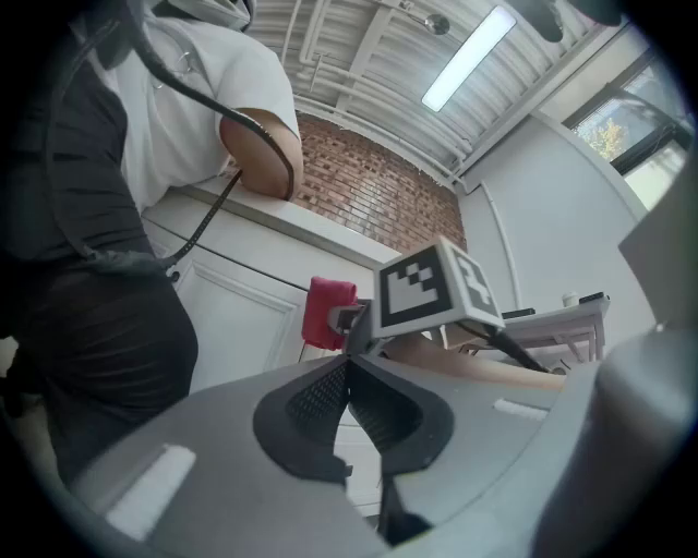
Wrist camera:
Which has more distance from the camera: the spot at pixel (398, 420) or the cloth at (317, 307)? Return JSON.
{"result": "cloth at (317, 307)"}
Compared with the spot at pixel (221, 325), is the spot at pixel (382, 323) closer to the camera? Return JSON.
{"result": true}
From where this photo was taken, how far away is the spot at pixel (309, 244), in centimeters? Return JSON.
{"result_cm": 33.3}
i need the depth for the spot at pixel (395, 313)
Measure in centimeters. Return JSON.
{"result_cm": 10.4}
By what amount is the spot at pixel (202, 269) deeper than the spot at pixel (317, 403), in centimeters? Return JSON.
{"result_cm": 17.4}
